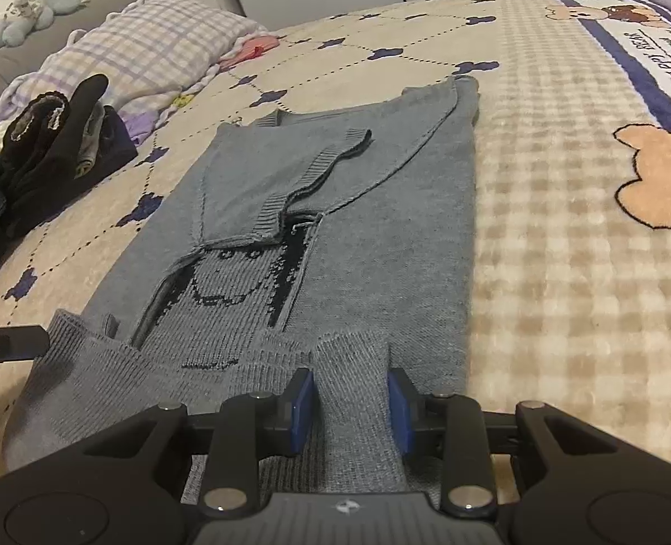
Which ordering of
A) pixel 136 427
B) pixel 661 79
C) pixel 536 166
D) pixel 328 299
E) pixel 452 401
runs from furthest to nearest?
pixel 661 79 → pixel 536 166 → pixel 328 299 → pixel 452 401 → pixel 136 427

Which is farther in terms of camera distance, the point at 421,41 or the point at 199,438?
the point at 421,41

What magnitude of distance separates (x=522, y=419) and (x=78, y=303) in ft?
1.154

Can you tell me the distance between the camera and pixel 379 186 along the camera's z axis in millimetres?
267

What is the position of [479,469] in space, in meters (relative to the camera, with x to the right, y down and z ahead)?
(0.025, 0.034, 0.063)

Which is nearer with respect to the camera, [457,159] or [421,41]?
[457,159]

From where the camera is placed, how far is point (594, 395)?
0.434 ft

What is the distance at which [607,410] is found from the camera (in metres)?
0.125

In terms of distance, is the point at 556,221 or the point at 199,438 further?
the point at 556,221

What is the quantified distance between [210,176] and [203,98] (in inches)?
20.45

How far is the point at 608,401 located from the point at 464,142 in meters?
0.202

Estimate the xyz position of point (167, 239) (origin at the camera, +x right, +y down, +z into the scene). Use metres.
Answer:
(-0.132, -0.026, 0.307)

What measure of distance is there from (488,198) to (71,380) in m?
0.265

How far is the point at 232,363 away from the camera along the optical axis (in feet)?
0.644

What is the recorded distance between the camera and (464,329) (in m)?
0.166

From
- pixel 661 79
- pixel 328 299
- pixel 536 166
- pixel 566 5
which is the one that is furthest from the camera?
pixel 566 5

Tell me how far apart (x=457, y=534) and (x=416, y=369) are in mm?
110

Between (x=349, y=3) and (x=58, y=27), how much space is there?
1157 mm

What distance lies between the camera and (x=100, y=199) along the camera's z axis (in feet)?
1.703

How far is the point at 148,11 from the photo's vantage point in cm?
87.2

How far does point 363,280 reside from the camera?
0.206 meters

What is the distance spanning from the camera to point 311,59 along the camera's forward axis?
0.708m

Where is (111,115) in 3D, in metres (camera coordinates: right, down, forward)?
(-0.436, -0.305, 0.682)
